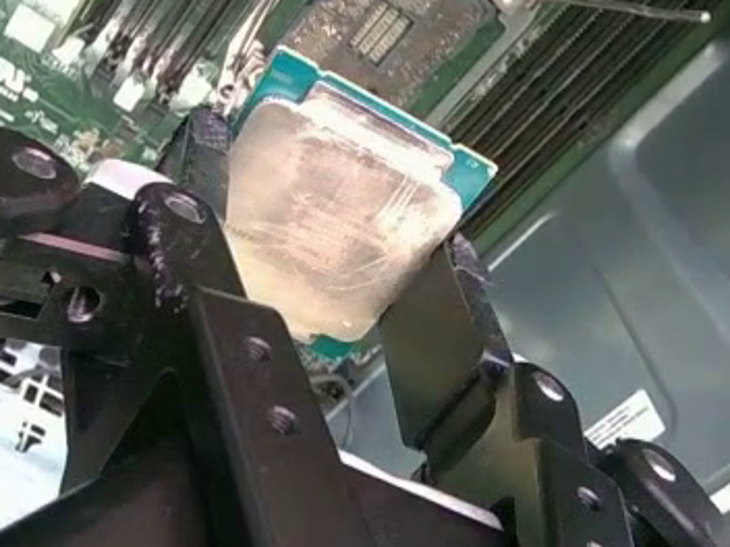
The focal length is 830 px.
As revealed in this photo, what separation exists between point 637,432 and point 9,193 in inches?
7.35

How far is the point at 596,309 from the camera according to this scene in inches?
10.57

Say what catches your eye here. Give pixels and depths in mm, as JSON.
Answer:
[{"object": "cpu", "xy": [326, 218], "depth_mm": 145}]

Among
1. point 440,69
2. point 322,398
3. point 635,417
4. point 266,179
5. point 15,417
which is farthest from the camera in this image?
point 322,398

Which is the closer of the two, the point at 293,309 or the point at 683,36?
the point at 293,309

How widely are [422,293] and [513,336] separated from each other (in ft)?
0.494

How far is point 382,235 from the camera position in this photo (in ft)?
0.487

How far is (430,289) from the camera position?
0.489ft

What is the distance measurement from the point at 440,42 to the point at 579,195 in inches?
2.99

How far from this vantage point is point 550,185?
1.029 feet

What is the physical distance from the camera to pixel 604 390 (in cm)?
24.7

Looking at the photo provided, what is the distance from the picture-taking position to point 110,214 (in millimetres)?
111

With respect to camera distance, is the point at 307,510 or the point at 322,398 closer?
the point at 307,510

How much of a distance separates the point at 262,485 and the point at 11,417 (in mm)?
218

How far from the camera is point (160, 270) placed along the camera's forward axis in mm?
95

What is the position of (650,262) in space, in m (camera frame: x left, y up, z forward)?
(-0.086, 0.003, 0.260)

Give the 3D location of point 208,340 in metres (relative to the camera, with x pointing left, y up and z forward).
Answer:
(0.016, -0.007, 0.082)

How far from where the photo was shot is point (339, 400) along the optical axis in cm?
36.1
